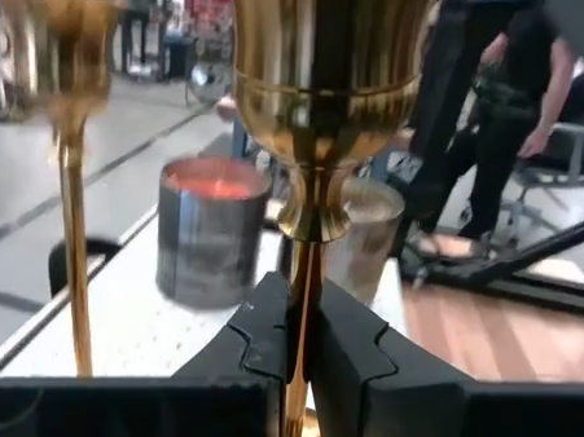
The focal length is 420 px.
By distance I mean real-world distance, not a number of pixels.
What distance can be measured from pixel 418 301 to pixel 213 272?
43.7 cm

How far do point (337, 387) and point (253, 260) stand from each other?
0.23m

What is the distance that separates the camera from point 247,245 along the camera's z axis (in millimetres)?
281

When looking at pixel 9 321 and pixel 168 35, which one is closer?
pixel 9 321

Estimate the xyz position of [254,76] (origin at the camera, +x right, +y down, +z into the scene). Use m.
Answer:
(-0.006, -0.023, 0.069)

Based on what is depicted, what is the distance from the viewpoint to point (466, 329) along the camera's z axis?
0.59 m

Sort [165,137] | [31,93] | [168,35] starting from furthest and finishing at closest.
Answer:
[168,35], [165,137], [31,93]

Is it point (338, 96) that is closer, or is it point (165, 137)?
point (338, 96)

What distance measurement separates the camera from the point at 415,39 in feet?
0.23

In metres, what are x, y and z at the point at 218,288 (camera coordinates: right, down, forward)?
(-0.051, 0.048, 0.281)

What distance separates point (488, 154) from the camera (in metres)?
1.79

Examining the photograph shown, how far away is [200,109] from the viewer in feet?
15.97

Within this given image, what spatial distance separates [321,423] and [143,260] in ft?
0.94

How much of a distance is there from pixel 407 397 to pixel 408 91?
49 mm

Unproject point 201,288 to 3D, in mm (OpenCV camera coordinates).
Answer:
(-61, 47, 276)

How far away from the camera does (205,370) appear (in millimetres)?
59

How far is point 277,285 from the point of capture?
0.10 meters

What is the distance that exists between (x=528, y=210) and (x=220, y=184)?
3.29 m

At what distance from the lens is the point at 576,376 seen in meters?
0.54

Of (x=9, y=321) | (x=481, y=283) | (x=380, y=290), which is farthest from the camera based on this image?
(x=9, y=321)

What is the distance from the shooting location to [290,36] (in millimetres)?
64

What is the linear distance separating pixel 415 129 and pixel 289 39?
0.56m

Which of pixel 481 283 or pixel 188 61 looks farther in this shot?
pixel 188 61
